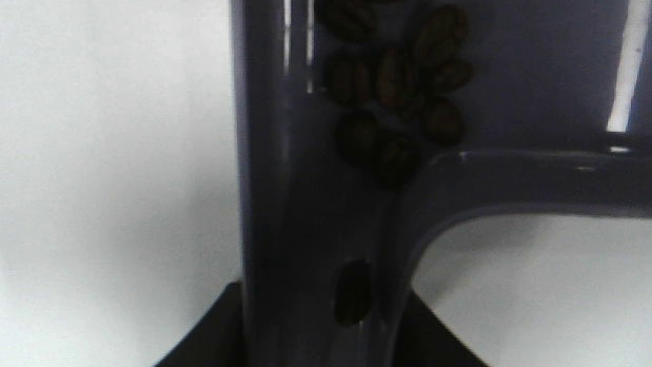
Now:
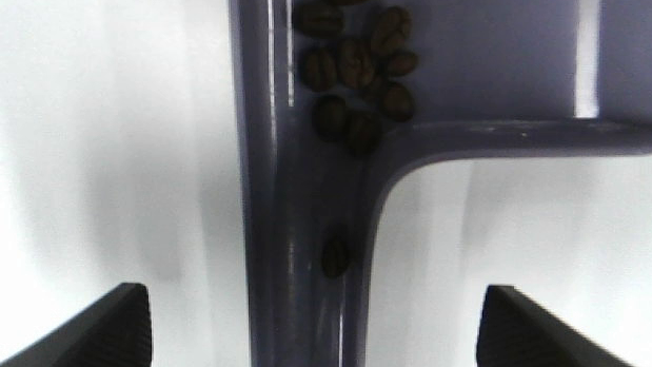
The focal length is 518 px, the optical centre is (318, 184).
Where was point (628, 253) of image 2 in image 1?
out of view
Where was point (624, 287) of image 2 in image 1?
out of view
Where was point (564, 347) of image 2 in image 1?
on the gripper
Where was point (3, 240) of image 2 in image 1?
out of view
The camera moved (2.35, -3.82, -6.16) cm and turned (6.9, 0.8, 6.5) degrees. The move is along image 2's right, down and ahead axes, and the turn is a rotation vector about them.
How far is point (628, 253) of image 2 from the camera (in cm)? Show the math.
Same point in image 1: out of view, so can't triangulate
Estimated depth ≈ 18.9 cm
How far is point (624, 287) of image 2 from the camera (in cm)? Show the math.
Same point in image 1: out of view, so can't triangulate
Estimated depth ≈ 19.4 cm
